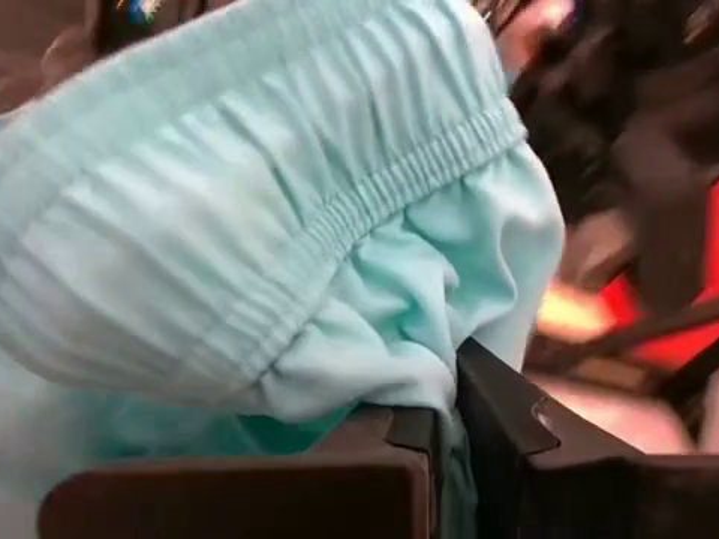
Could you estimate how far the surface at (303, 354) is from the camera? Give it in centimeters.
7.7cm
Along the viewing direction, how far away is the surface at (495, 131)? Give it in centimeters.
9.1cm
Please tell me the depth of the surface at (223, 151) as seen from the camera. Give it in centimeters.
8.1cm
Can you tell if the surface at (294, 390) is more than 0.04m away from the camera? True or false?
True
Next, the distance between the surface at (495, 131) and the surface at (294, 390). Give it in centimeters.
5.9cm
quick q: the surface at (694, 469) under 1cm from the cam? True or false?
False
